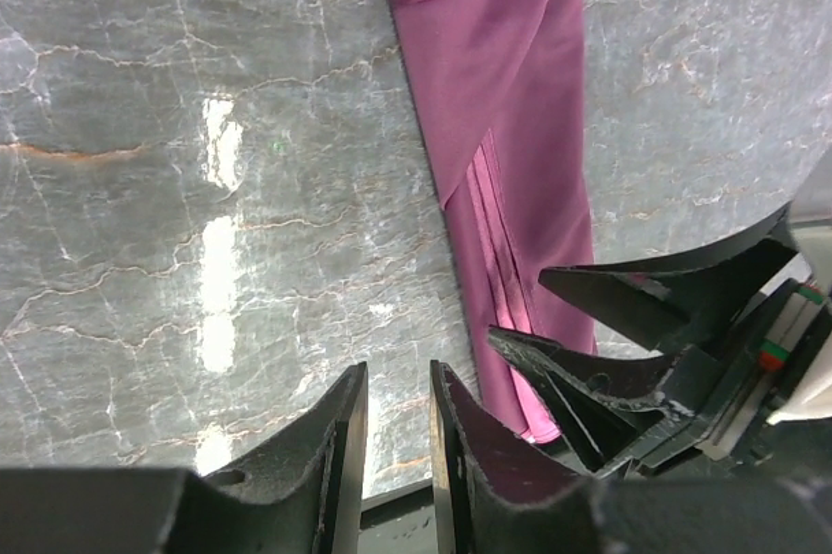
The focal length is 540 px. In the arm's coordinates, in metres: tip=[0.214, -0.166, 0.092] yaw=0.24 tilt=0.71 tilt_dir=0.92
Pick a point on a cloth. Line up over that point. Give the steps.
Cloth: at (491, 45)
Spot straight below the gripper: (278, 276)
Gap right in the picture ≈ 0.102 m
Gap up in the picture ≈ 0.082 m
Picture right, in the arm's axes = (cos(yaw), sin(yaw)) = (cos(0.24), sin(0.24)) = (0.971, 0.238)
Picture up, in the arm's axes = (-sin(yaw), cos(yaw)) = (-0.238, 0.971)
Move = gap right × picture right + gap up × picture up = 0.102 × (0.971, 0.238) + 0.082 × (-0.238, 0.971) = (0.080, 0.104) m
Target = tip + move = (0.214, -0.166) + (0.080, 0.104) = (0.294, -0.062) m
Length of the move = √(0.080² + 0.104²) = 0.131 m
Already lined up (within 0.02 m)? 0.131 ≥ 0.02, so no
